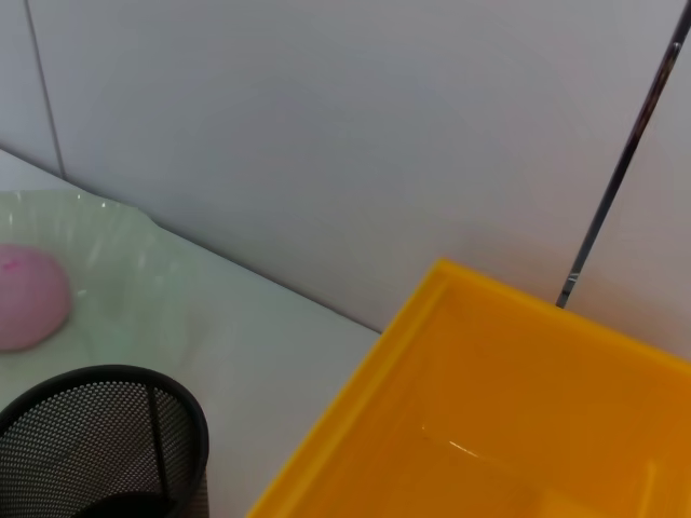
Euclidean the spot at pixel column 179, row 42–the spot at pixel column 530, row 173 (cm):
22.7
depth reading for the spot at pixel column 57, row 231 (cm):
44.5
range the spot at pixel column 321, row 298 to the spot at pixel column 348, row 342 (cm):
5.1
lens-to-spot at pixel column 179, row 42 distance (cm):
40.5
